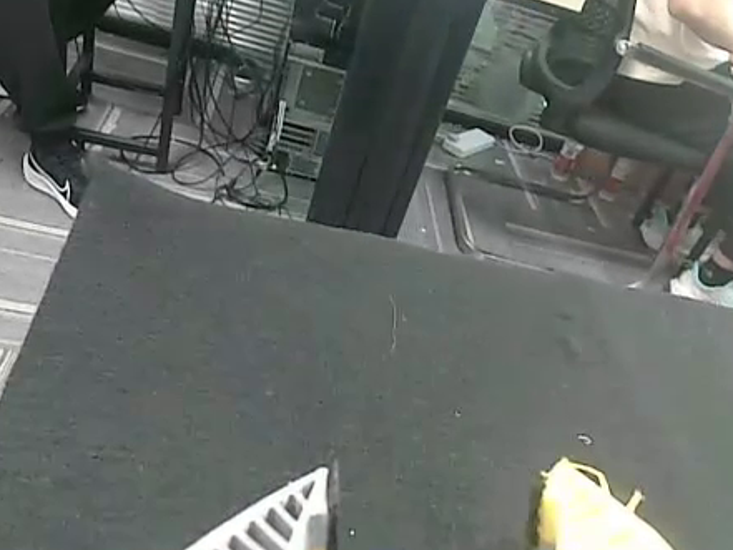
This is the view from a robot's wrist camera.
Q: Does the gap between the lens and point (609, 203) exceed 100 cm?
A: yes
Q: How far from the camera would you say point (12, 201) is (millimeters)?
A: 1257 mm
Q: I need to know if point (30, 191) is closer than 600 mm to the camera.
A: no
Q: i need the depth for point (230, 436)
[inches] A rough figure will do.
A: 11 in
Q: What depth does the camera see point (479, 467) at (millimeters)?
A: 307 mm
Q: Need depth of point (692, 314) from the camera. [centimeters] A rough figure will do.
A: 44 cm
